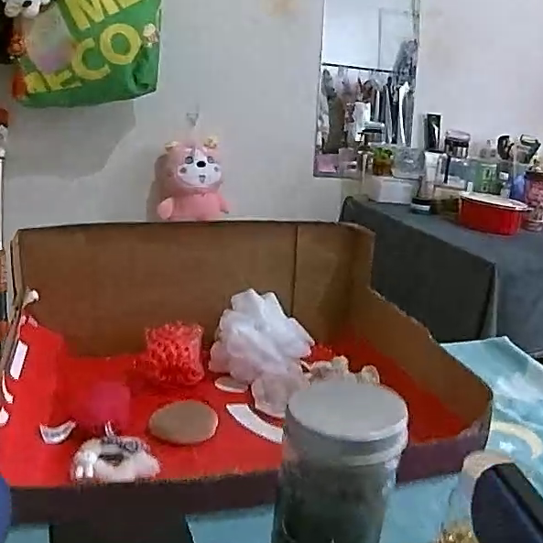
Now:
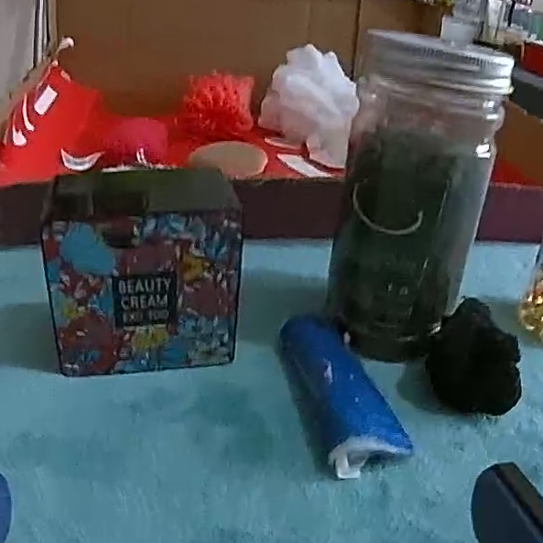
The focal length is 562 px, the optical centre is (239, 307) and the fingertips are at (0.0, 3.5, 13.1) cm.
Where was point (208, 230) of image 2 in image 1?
out of view
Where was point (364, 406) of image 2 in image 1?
out of view
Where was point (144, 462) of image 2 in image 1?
out of view
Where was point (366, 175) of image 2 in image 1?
[291, 512]
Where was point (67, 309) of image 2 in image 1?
out of view
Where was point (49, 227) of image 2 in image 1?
out of view
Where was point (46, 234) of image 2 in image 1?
out of view
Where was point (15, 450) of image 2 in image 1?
out of view
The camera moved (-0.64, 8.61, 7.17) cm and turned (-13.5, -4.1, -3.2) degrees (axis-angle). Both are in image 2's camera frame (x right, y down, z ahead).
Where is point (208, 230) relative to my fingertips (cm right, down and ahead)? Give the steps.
Match in image 1: out of view, so can't triangulate
Estimated depth ≈ 18.5 cm
Right of the camera = (x − centre x) × depth / focal length = (208 − 239) × 18.5 / 562 = -1.0 cm
Down from the camera = (y − centre y) × depth / focal length = (230 − 307) × 18.5 / 562 = -2.5 cm
From the fingertips = (right, down, depth) − fingertips = (-1.0, -2.5, 18.5) − (0.0, 3.5, 13.1) = (-1.0, -6.0, 5.4) cm
Would closing now pinch that exact spot? no
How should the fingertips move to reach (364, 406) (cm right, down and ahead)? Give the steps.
Match in image 1: out of view, so can't triangulate
Estimated depth ≈ 17.9 cm
Right of the camera = (x − centre x) × depth / focal length = (364 − 239) × 17.9 / 562 = 4.0 cm
Down from the camera = (y − centre y) × depth / focal length = (406 − 307) × 17.9 / 562 = 3.2 cm
From the fingertips = (right, down, depth) − fingertips = (4.0, 3.2, 17.9) − (0.0, 3.5, 13.1) = (4.0, -0.3, 4.8) cm
Would closing now pinch that exact spot? no
